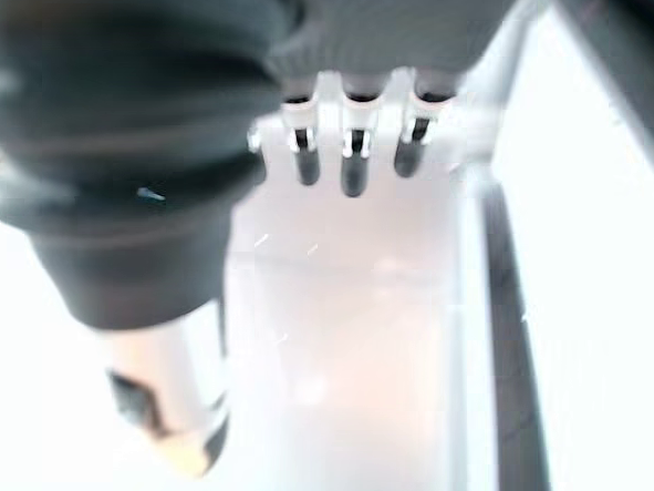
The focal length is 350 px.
What's the camera depth reading for the surface at x=423, y=133?
a. 17.8 centimetres
b. 30.6 centimetres
c. 10.4 centimetres
Answer: a
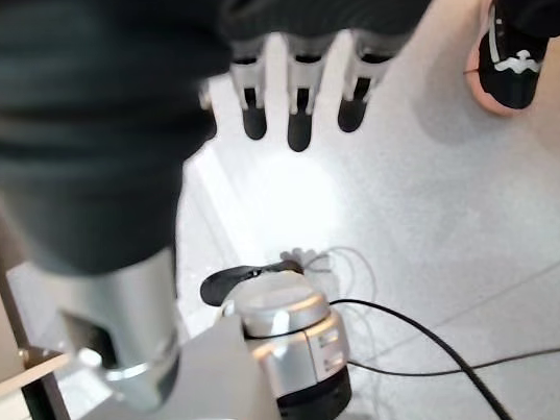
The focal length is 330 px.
What's the camera depth reading for the surface at x=385, y=338?
a. 30.2 centimetres
b. 42.9 centimetres
c. 60.8 centimetres
d. 21.3 centimetres
Answer: c
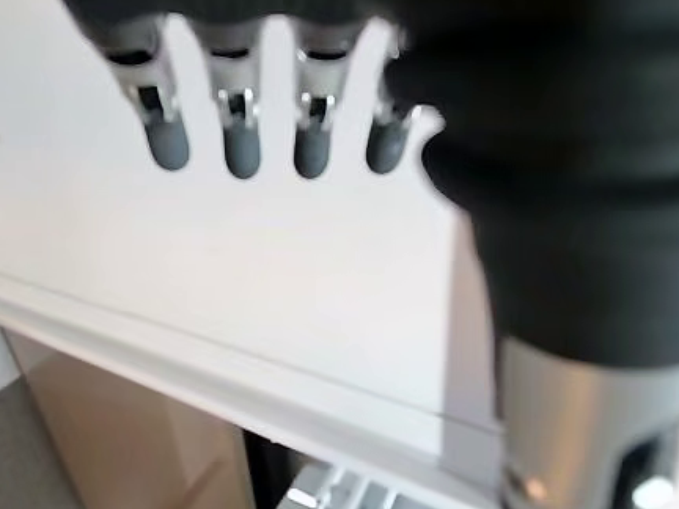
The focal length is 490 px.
What's the camera depth reading for the surface at x=165, y=212?
a. 18.3 centimetres
b. 26.7 centimetres
c. 39.1 centimetres
Answer: c
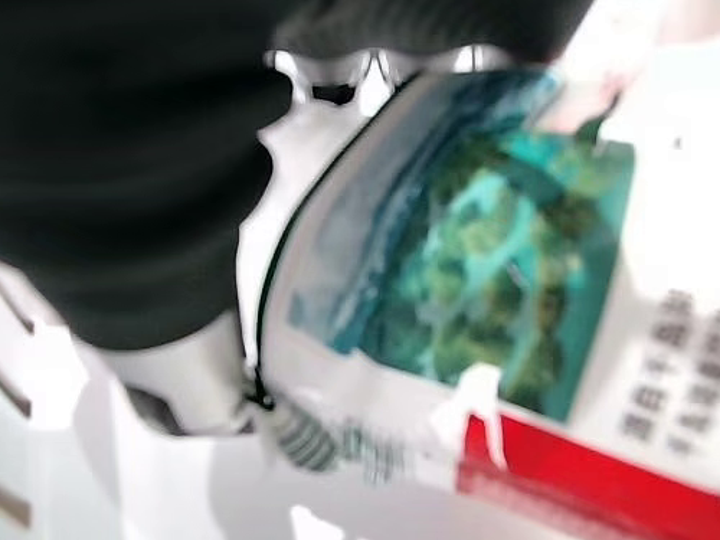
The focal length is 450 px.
What's the camera depth reading for the surface at x=426, y=91?
a. 4.8 centimetres
b. 18.3 centimetres
c. 9.4 centimetres
Answer: c
